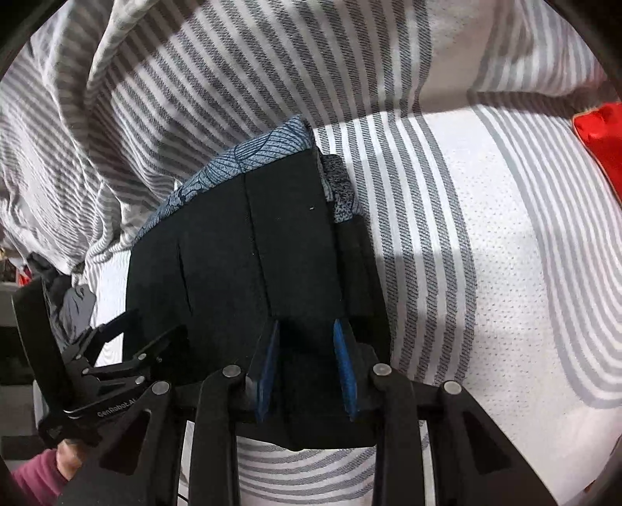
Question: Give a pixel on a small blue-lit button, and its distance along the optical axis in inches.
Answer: I can't spot any small blue-lit button.

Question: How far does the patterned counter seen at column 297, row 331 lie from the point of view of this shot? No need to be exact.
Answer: No patterned counter in view, so I can't say.

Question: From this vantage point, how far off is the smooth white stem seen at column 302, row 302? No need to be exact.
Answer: I can't spot any smooth white stem.

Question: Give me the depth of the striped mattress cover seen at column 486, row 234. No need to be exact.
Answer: Looks like 5 inches.

